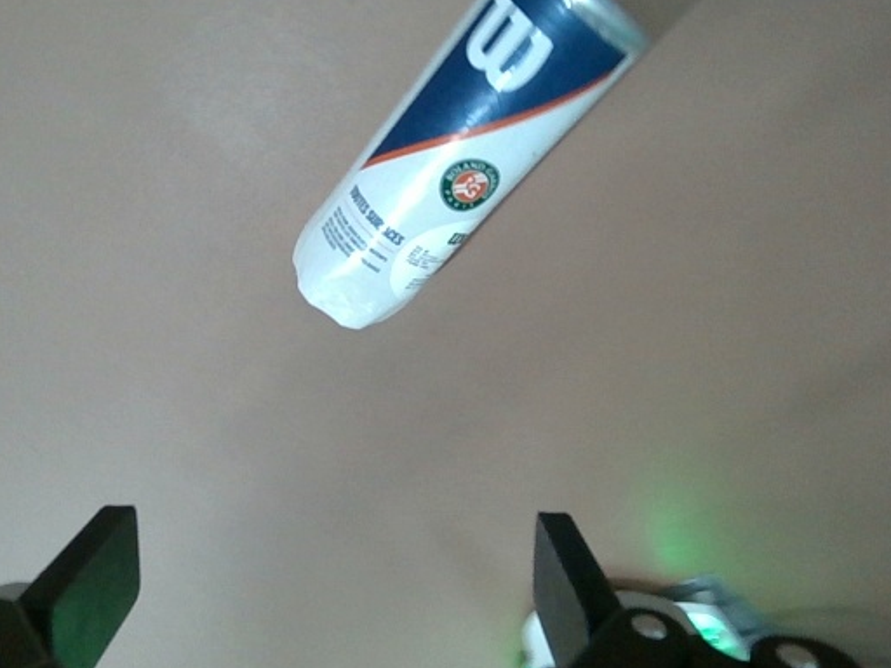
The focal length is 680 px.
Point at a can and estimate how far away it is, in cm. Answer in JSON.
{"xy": [542, 44], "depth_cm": 28.4}
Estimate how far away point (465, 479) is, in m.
0.519
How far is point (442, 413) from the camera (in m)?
0.490
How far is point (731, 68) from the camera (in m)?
0.336
